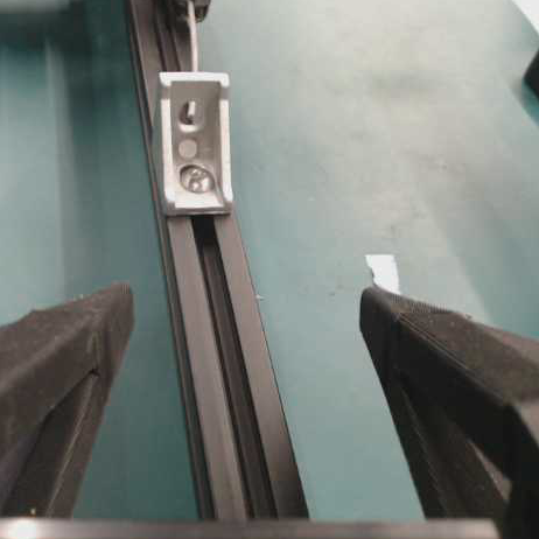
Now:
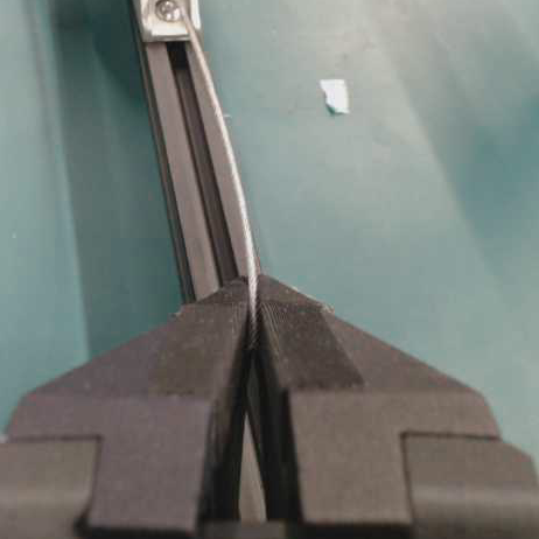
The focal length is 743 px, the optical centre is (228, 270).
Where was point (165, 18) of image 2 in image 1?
[191, 188]
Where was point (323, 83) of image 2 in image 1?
[370, 259]
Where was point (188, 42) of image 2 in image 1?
[218, 216]
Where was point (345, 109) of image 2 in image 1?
[396, 289]
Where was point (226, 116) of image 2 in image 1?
[259, 298]
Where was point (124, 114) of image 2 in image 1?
[138, 294]
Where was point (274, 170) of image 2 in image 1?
[316, 365]
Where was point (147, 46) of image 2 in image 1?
[169, 220]
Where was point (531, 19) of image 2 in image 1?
out of view
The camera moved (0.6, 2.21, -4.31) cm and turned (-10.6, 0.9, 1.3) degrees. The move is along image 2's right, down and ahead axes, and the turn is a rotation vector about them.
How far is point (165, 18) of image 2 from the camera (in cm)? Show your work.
Match in image 1: (191, 188)
Lens distortion: small
With the camera's turn undone = (191, 188) rotated by (10.6, -0.9, -1.3) degrees = (174, 45)
Shift in y = 45 - 18 = 27 px
Pixels from centre = 45 - 270 = -225 px
Depth = (focal length * move down - pixels from centre * move ahead) / shift = (743 * 2.21 - (-225) * (-4.31)) / 27 = (1642.03 - 969.75) / 27 = 672.28 / 27 = 24.9 cm
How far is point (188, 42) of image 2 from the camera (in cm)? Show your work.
Match in image 1: (218, 216)
Lens distortion: small
With the camera's turn undone = (218, 216) rotated by (10.6, -0.9, -1.3) degrees = (203, 75)
Shift in y = 75 - 42 = 33 px
Pixels from centre = 75 - 270 = -195 px
Depth = (focal length * move down - pixels from centre * move ahead) / shift = (743 * 2.21 - (-195) * (-4.31)) / 33 = (1642.03 - 840.45) / 33 = 801.58 / 33 = 24.3 cm
